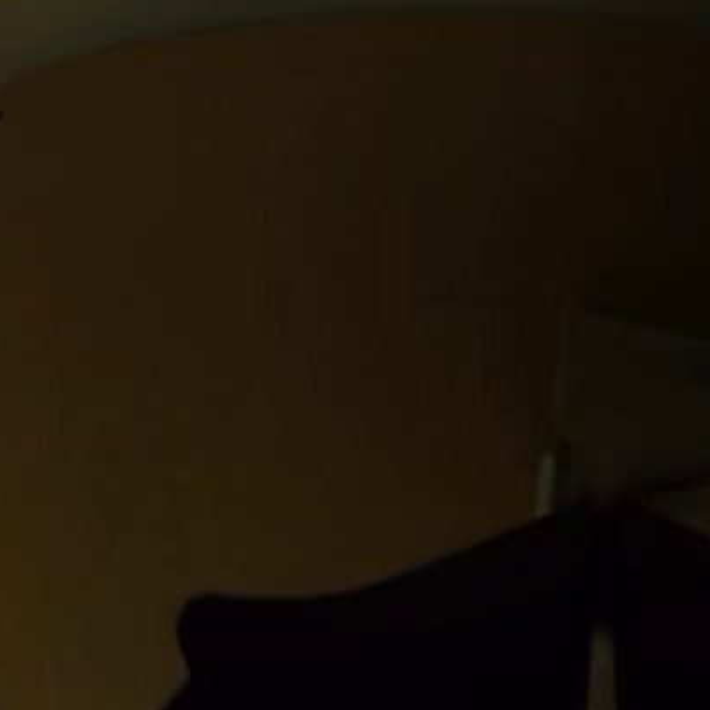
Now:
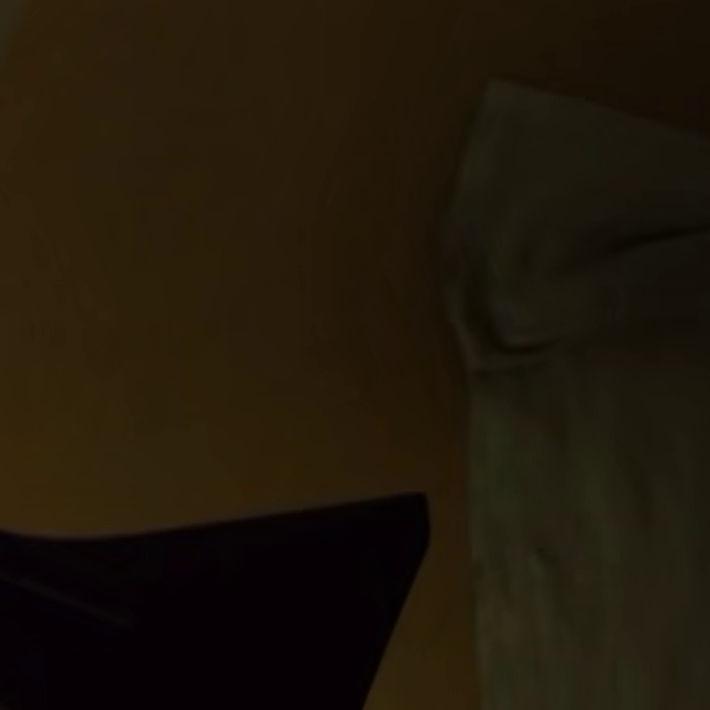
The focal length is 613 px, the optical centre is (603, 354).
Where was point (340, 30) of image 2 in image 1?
[336, 265]
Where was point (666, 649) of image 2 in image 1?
out of view
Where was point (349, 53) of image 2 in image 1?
[349, 318]
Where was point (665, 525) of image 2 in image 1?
out of view
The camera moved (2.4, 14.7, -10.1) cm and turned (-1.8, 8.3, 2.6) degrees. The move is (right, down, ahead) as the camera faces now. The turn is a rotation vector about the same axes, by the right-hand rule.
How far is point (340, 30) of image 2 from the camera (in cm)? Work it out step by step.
In image 1: (336, 265)
Lens distortion: too large to triangulate
Depth ≈ 28.0 cm
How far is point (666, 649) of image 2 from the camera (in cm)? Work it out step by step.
In image 1: out of view, so can't triangulate
Depth ≈ 22.7 cm
